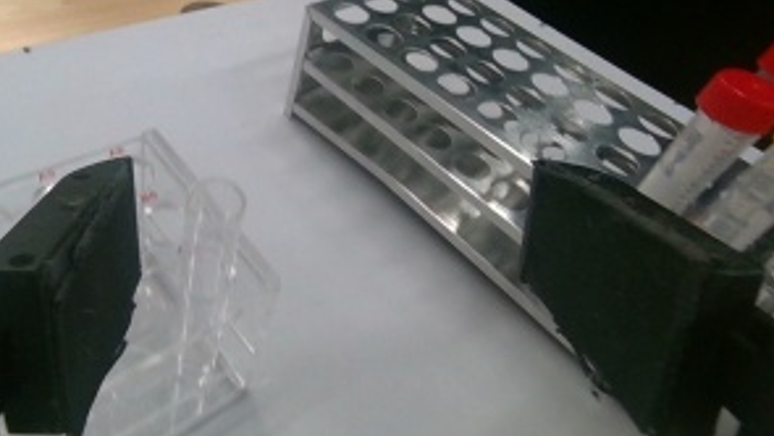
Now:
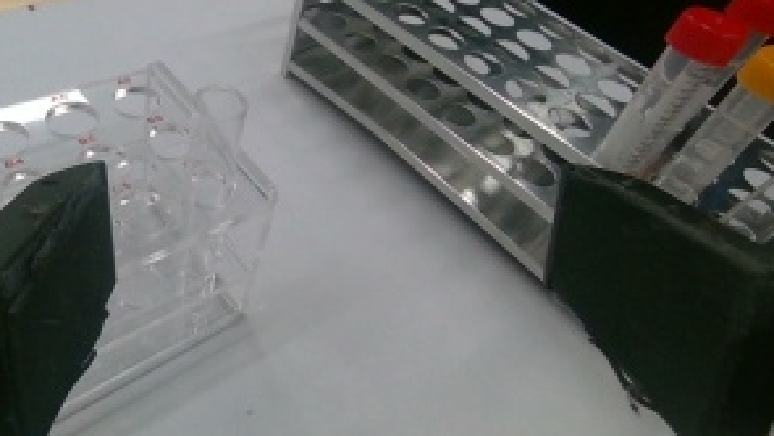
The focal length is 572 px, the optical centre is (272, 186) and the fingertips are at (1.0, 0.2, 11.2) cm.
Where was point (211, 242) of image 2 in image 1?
[212, 325]
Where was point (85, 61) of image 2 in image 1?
[81, 109]
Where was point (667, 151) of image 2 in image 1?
[697, 205]
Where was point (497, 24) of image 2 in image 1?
[510, 69]
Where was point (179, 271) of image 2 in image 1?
[182, 354]
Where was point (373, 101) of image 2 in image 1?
[378, 143]
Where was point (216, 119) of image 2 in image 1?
[215, 203]
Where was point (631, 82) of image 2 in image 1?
[653, 129]
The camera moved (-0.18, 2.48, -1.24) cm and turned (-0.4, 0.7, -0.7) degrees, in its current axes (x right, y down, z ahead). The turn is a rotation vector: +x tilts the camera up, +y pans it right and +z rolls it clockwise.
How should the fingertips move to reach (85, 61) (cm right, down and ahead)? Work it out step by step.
In image 1: (81, 109)
Lens distortion: small
With the camera's turn undone = (81, 109) rotated by (0.4, -0.7, 0.7) degrees = (74, 102)
Shift in y = 102 - 61 = 41 px
Pixels from centre = 102 - 186 = -84 px
Depth = (focal length * move down - pixels from centre * move ahead) / shift = (572 * 2.48 - (-84) * (-1.24)) / 41 = (1418.56 - 104.16) / 41 = 1314.4 / 41 = 32.1 cm
Right of the camera = (x - centre x) * depth / focal length = (85 - 272) * 32.1 / 572 = -10.5 cm
Down from the camera = (y - centre y) * depth / focal length = (61 - 186) * 32.1 / 572 = -7.0 cm
From the fingertips = (right, down, depth) - fingertips = (-10.5, -7.0, 32.1) - (1.0, 0.2, 11.2) = (-11.5, -7.2, 20.9) cm
Would the fingertips close on that exact spot? no
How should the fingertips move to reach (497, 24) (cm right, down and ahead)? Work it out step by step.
In image 1: (510, 69)
Lens distortion: small
With the camera's turn undone = (510, 69) rotated by (0.4, -0.7, 0.7) degrees = (504, 68)
Shift in y = 68 - 24 = 44 px
Pixels from centre = 68 - 186 = -118 px
Depth = (focal length * move down - pixels from centre * move ahead) / shift = (572 * 2.48 - (-118) * (-1.24)) / 44 = (1418.56 - 146.32) / 44 = 1272.24 / 44 = 28.9 cm
Right of the camera = (x - centre x) * depth / focal length = (497 - 272) * 28.9 / 572 = 11.4 cm
Down from the camera = (y - centre y) * depth / focal length = (24 - 186) * 28.9 / 572 = -8.2 cm
From the fingertips = (right, down, depth) - fingertips = (11.4, -8.2, 28.9) - (1.0, 0.2, 11.2) = (10.4, -8.4, 17.7) cm
Would the fingertips close on that exact spot? no
